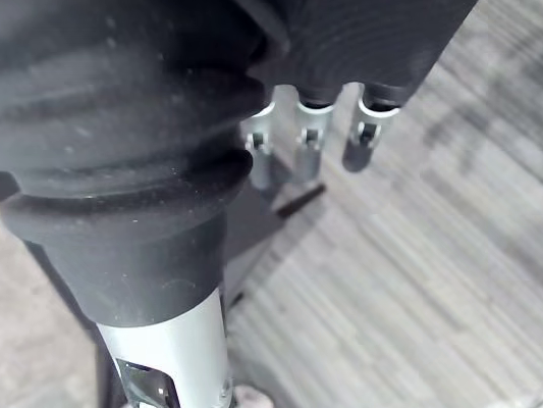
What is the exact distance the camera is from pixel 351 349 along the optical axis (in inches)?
40.81

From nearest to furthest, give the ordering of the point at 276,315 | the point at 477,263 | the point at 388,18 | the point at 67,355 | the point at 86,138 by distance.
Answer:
the point at 86,138
the point at 388,18
the point at 67,355
the point at 477,263
the point at 276,315

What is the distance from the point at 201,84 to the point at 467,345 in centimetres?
93.8

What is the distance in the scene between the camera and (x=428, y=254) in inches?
28.54

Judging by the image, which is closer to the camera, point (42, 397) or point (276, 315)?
point (42, 397)

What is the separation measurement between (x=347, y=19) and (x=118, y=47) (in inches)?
1.97

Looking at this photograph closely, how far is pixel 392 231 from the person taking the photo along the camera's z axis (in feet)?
2.51

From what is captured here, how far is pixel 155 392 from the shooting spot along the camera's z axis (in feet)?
0.24

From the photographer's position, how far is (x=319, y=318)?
42.93 inches

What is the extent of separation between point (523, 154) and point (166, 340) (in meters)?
0.68

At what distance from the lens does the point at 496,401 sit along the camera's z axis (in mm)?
748

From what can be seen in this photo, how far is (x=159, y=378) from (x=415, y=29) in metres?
0.10

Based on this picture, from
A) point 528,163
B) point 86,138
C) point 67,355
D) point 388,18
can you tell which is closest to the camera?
point 86,138

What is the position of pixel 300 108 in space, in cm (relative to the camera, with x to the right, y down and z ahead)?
(1.4, -4.7, 15.3)

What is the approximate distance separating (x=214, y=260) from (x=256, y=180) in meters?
0.10

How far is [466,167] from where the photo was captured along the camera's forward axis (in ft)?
1.98

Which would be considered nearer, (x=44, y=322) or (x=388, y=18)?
(x=388, y=18)

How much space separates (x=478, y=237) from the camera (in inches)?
25.05

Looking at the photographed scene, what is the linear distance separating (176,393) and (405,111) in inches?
26.92

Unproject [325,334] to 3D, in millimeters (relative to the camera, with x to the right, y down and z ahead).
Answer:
(197, 473, 1100)

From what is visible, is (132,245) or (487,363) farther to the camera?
(487,363)

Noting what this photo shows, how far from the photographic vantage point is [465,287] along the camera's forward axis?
0.69m

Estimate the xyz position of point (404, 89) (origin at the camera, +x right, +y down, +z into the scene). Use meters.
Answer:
(0.046, -0.039, 0.105)
